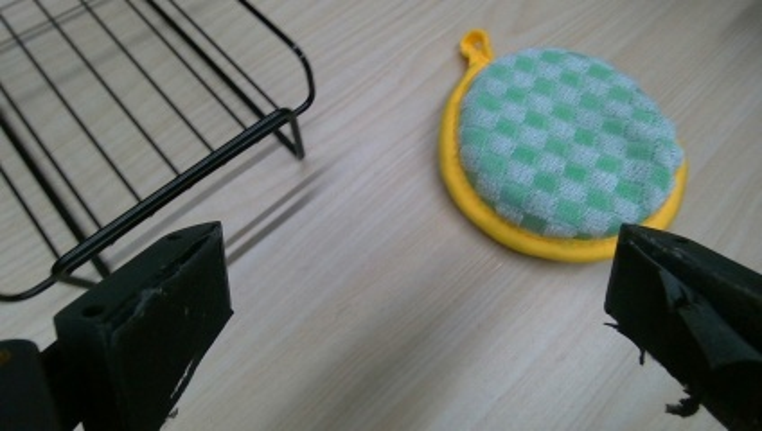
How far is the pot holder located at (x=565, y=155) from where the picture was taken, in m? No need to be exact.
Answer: roughly 0.18 m
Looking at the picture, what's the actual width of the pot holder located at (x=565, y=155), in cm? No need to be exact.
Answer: roughly 12 cm
